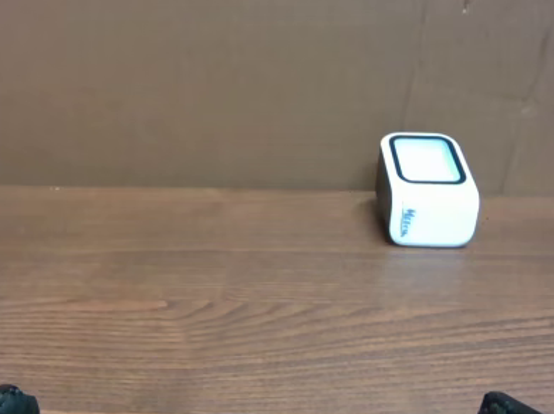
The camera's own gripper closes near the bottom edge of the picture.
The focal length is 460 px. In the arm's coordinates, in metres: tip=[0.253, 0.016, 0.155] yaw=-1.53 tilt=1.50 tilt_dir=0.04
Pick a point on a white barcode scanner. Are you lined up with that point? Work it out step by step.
White barcode scanner: at (426, 192)
Where the gripper would land if lowered vertically: below the image
Offset right in the image ~ 0.184 m
Offset up in the image ~ 0.373 m
Image right, in the arm's axes = (cos(yaw), sin(yaw)) = (cos(-1.53), sin(-1.53)) = (0.041, -0.999)
Image up, in the arm's axes = (-sin(yaw), cos(yaw)) = (0.999, 0.041)
Move = offset right * image right + offset up * image up = 0.184 * (0.041, -0.999) + 0.373 * (0.999, 0.041) = (0.380, -0.169) m
Target = tip + move = (0.253, 0.016) + (0.380, -0.169) = (0.633, -0.153) m
Length of the move = sqrt(0.380**2 + (-0.169)**2) = 0.416 m
Lined up (within 0.02 m)? 0.416 >= 0.02, so no
